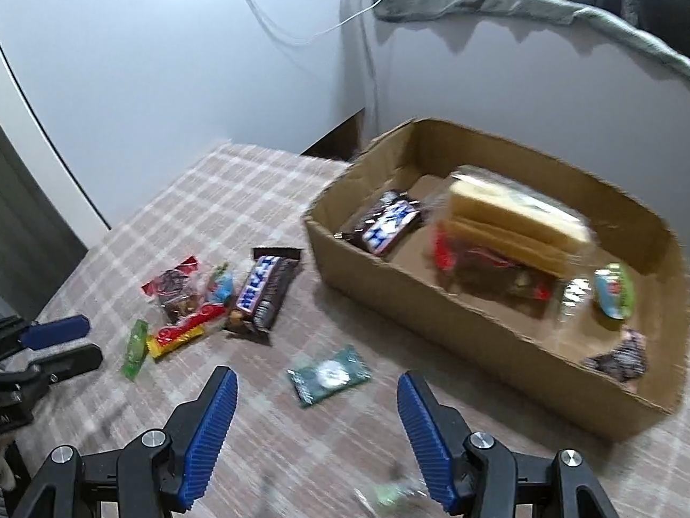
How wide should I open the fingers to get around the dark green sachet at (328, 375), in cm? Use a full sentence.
To fit around the dark green sachet at (328, 375), the fingers should spread 2.3 cm.
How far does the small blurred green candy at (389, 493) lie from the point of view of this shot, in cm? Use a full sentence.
The camera is separated from the small blurred green candy at (389, 493) by 14.9 cm.
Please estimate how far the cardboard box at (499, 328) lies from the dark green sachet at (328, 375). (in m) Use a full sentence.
As the crow flies, the cardboard box at (499, 328) to the dark green sachet at (328, 375) is 0.105 m.
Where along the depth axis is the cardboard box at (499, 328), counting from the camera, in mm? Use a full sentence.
Relative to the camera, the cardboard box at (499, 328) sits at a depth of 130 mm.
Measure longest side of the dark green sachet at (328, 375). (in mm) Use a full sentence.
At its longest, the dark green sachet at (328, 375) measures roughly 45 mm.
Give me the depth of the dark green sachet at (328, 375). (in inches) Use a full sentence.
From the viewpoint of this photo, the dark green sachet at (328, 375) is 7.7 in away.
